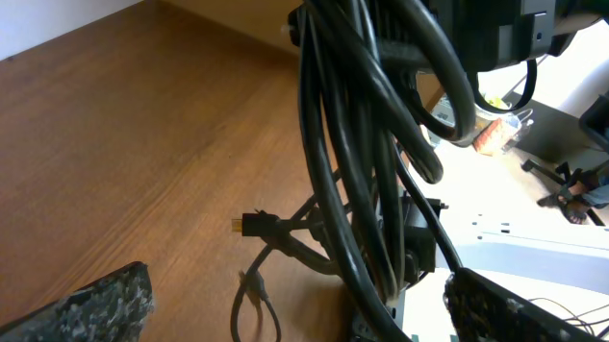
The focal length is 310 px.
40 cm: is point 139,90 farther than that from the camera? yes
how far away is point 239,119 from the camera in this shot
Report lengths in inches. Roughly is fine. 25 in
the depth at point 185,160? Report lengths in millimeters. 539 mm
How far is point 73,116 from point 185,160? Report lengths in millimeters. 208 mm
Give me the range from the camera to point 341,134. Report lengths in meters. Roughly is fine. 0.09 m
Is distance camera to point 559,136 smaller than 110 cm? no
